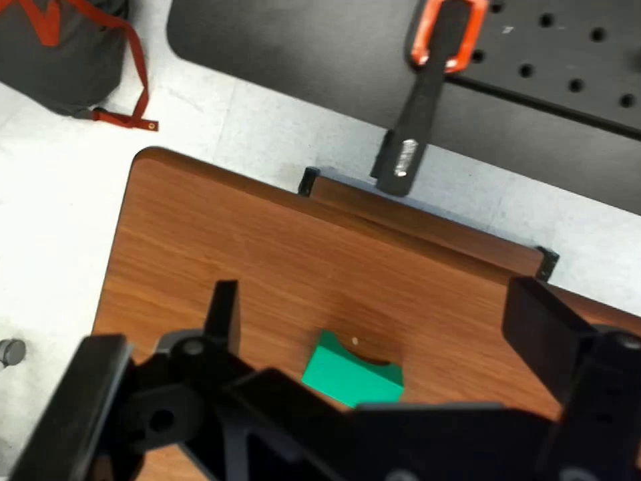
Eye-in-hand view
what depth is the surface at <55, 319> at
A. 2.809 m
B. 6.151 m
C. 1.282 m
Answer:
C
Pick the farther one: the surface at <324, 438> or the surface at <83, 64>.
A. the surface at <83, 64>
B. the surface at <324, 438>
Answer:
A
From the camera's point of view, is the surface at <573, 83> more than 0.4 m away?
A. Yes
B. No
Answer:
B
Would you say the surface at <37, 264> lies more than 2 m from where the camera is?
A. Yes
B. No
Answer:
B
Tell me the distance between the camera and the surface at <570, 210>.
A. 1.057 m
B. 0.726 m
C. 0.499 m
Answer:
A
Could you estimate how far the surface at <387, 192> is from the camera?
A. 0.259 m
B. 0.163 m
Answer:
A
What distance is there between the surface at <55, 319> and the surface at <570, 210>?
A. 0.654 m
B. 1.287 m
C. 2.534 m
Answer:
B
